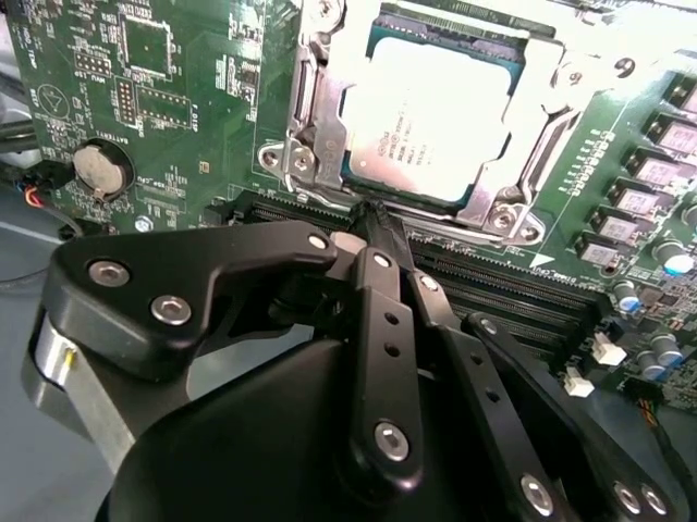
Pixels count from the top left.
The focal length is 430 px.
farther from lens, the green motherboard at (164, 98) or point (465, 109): The green motherboard at (164, 98)
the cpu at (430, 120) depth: 12.8 cm
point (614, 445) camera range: 9.1 cm
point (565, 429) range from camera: 9.1 cm
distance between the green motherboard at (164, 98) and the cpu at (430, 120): 9.2 cm
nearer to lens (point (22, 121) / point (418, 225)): Point (418, 225)
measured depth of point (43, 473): 12.1 cm
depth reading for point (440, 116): 12.7 cm
